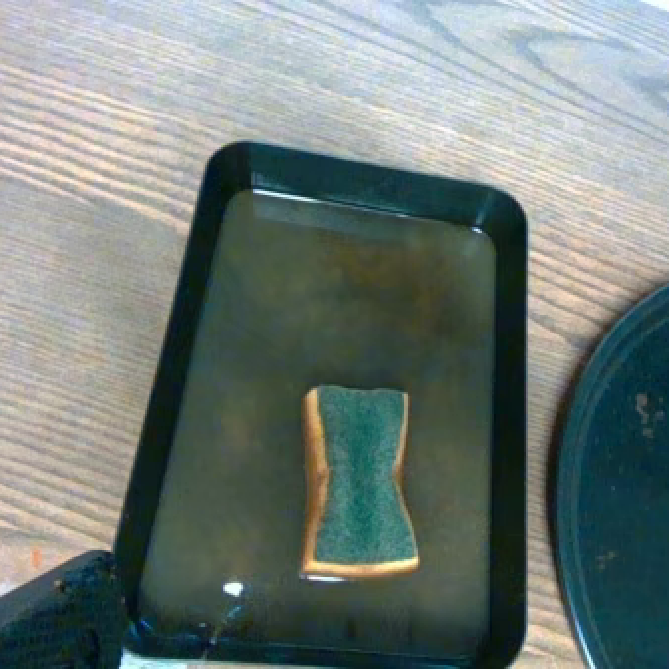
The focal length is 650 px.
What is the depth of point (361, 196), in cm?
39.7
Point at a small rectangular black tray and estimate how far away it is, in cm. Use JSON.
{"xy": [353, 285], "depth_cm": 38.7}
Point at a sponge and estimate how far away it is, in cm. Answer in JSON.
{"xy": [361, 538], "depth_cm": 30.6}
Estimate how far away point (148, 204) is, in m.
0.383
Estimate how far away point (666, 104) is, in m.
0.500
